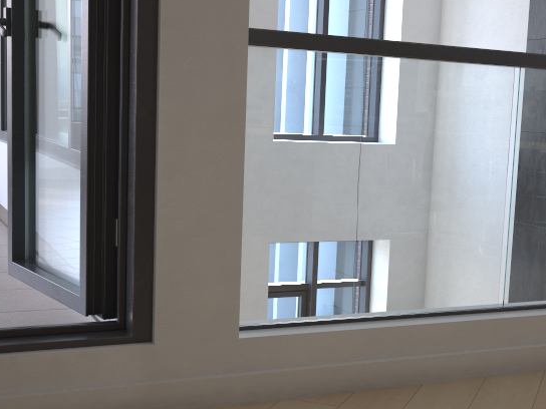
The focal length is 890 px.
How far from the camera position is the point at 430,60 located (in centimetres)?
287

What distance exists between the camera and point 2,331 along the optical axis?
8.05 ft

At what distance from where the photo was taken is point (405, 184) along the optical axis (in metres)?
2.88

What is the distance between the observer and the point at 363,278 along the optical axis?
2860 millimetres

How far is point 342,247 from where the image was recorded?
111 inches

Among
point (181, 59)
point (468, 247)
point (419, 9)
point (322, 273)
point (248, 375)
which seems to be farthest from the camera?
point (419, 9)

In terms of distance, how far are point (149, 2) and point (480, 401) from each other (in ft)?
5.03

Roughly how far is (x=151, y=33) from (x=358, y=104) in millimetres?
701

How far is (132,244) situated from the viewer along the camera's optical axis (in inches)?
98.2

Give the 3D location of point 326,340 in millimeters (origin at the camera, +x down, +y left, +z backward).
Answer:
(419, -166, -2725)

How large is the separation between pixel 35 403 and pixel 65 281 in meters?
0.57

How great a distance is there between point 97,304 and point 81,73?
2.20ft

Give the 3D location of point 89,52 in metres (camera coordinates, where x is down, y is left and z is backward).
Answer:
(-0.43, 0.51, -2.55)

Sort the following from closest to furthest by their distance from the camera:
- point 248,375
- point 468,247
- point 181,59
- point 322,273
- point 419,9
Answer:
1. point 181,59
2. point 248,375
3. point 322,273
4. point 468,247
5. point 419,9

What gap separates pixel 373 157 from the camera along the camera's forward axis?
2826 millimetres

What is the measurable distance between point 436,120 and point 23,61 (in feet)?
4.69

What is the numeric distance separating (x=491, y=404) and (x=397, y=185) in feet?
2.46

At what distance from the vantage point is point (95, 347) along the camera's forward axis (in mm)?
2467

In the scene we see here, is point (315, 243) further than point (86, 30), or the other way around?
point (315, 243)

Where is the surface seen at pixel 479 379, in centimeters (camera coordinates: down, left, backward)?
(59, -69, -294)

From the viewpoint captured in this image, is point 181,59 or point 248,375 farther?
point 248,375

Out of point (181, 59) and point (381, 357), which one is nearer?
point (181, 59)

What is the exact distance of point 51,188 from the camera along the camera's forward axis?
2977 millimetres
